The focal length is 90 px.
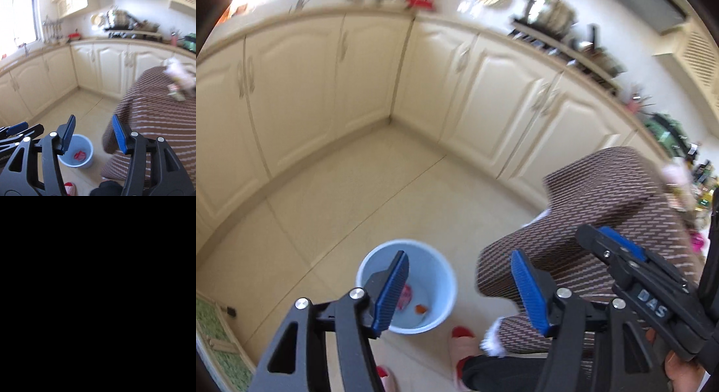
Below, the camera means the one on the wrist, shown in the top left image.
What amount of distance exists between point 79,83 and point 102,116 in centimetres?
69.9

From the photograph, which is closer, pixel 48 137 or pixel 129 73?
pixel 48 137

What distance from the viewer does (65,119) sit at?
108.4cm

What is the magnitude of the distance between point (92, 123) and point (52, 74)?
78.4 cm

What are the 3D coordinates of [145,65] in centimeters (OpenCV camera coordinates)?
(43.3, -28.9, 72.2)

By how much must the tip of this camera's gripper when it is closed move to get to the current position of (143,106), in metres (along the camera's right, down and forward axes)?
(0.097, -0.012, 0.043)

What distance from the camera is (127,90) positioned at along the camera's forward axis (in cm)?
101.2

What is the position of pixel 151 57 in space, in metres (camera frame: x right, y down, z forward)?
(0.462, -0.341, 0.648)

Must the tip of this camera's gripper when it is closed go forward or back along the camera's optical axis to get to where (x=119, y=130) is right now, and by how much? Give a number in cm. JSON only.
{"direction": "back", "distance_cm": 4.2}

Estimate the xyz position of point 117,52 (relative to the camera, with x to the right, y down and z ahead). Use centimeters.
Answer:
(19.0, -44.5, 81.6)

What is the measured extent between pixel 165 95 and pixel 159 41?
94.5 centimetres

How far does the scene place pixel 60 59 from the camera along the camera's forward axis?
1090mm

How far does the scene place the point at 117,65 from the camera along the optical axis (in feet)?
2.988

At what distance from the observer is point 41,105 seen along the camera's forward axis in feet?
3.510

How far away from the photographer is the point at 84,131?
0.932 meters

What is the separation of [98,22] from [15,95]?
1.597 metres

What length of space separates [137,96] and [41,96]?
1.161 meters

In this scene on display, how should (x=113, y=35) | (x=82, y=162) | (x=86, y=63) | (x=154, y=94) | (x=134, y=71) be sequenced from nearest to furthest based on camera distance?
(x=154, y=94) → (x=82, y=162) → (x=134, y=71) → (x=113, y=35) → (x=86, y=63)

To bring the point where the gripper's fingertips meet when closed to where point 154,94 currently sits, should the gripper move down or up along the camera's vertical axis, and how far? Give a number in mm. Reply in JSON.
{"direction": "up", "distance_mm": 37}

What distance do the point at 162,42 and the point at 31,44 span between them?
1869 millimetres

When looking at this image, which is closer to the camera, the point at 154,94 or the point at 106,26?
the point at 154,94

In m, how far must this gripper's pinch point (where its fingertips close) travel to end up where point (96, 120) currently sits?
0.938

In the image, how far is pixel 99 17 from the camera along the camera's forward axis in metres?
1.086

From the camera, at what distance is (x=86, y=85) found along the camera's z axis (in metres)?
1.412

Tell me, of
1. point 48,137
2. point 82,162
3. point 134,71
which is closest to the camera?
point 48,137

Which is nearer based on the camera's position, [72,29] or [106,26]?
[106,26]

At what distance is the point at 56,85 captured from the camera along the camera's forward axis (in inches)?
46.61
